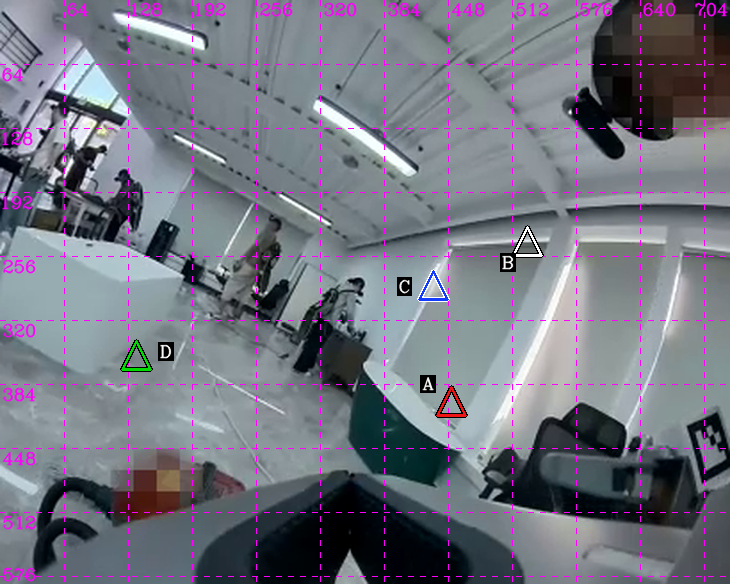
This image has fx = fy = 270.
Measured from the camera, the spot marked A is 2.47 m away.
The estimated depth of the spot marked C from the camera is 3.63 m.
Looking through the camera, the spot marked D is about 1.49 m away.
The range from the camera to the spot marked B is 2.68 m.
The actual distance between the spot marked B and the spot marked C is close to 1.33 m.
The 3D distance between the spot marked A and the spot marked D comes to 2.77 m.
